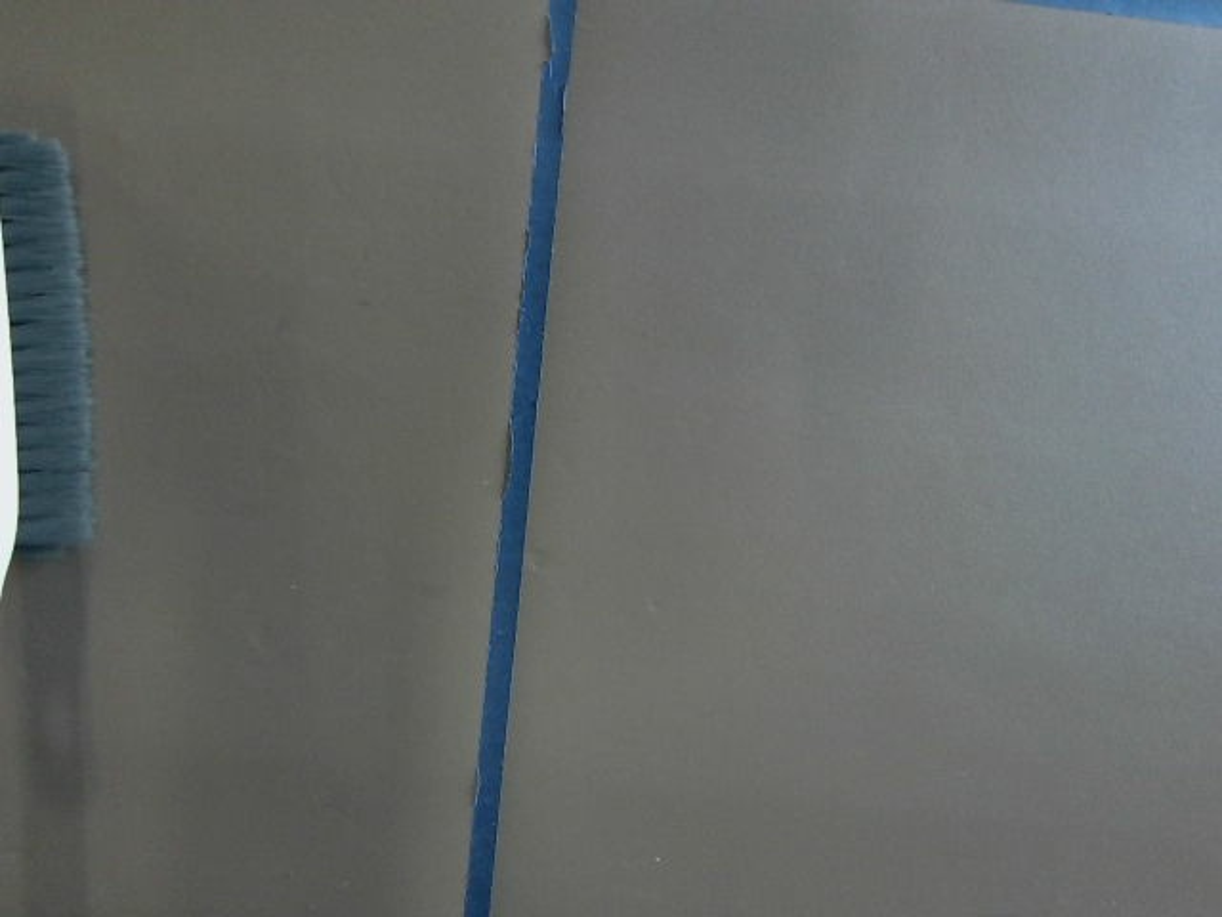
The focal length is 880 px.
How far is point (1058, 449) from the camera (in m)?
0.338
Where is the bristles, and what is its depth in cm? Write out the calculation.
Pixel: (44, 344)
Edge pixels: (37, 136), (59, 548)
Apparent size = sqrt((59 - 37)^2 + (548 - 136)^2) = 413 px
Physical size ≈ 14.9 cm
Depth = focal length * physical size / apparent size = 880 * 14.9 / 413 = 31.7 cm
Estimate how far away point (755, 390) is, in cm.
33.1
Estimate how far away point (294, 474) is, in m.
0.329
